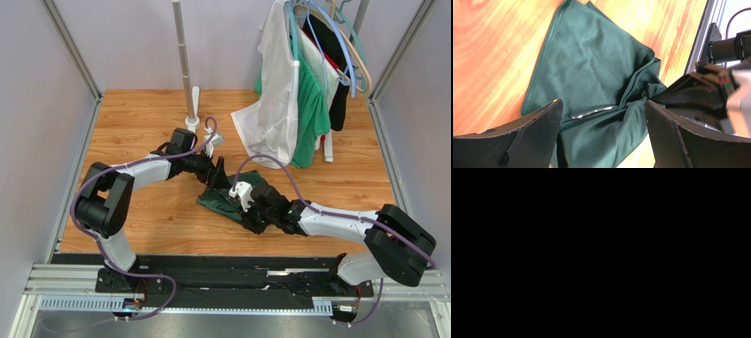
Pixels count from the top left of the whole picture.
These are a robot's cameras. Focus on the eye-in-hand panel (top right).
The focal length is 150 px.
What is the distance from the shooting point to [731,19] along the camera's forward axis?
0.554m

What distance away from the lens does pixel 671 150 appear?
0.090m

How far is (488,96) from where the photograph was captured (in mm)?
153

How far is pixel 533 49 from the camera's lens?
0.178 meters

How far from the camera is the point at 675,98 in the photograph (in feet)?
0.713

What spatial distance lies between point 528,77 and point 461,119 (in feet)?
0.231

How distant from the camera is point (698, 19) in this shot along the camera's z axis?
1.387ft

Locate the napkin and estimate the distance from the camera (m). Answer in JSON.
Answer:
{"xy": [593, 60], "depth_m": 0.225}

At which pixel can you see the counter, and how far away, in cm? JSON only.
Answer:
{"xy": [495, 53], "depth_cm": 15.7}

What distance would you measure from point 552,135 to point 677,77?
0.319 metres

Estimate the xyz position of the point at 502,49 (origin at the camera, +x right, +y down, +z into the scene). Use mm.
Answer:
(-109, -39, 161)

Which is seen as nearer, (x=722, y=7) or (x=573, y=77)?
(x=573, y=77)

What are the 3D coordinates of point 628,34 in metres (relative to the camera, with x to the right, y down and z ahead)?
(0.042, -0.089, 0.266)

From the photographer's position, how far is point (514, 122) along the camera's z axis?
8.9 centimetres

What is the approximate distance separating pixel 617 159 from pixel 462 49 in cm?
21.7

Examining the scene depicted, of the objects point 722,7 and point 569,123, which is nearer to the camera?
point 569,123

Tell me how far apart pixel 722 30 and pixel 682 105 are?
469 millimetres

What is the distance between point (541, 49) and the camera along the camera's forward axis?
183 mm

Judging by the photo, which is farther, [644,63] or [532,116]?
[644,63]

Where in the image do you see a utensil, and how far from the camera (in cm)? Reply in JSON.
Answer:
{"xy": [593, 112], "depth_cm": 22.1}
